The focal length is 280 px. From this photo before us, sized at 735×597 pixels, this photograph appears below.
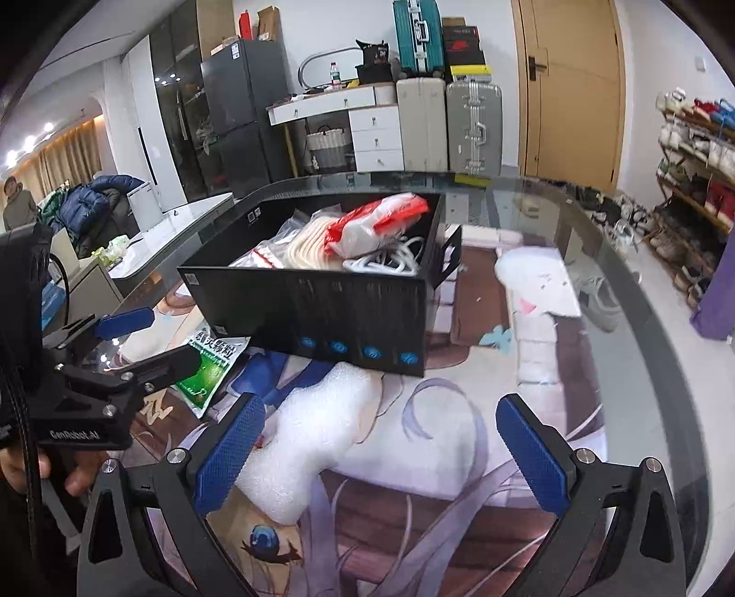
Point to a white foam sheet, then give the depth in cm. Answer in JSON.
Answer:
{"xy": [317, 432], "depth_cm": 12.6}

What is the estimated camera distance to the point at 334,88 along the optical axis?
1.427m

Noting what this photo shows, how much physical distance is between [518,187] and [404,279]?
1.601ft

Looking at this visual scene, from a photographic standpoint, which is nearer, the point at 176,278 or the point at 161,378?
the point at 161,378

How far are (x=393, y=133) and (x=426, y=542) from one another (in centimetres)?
197.4

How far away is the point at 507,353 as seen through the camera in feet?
0.579

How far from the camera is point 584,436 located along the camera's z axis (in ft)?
0.405

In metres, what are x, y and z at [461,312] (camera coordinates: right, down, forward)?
(0.061, -0.005, 0.210)

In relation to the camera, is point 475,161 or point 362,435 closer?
point 362,435

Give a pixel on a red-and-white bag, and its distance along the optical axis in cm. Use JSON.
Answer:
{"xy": [372, 221], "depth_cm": 15.6}

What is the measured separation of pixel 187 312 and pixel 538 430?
0.309 m

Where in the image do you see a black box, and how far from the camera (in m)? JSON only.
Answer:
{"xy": [317, 303], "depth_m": 0.149}

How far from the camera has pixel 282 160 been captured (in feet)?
6.501

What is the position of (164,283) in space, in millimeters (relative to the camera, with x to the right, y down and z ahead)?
(-311, -51, 314)

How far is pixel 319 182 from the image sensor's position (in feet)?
1.960

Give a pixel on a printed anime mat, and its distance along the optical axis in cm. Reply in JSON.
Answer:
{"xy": [460, 441], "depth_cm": 13.8}

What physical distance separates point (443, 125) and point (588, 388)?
181.6 cm

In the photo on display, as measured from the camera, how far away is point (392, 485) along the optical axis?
124mm

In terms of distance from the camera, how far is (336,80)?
1.372 m

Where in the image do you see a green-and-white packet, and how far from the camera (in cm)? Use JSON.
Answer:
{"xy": [207, 368], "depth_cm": 17.6}

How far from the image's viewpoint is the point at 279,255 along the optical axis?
0.174 m

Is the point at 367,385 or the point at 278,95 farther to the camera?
the point at 278,95
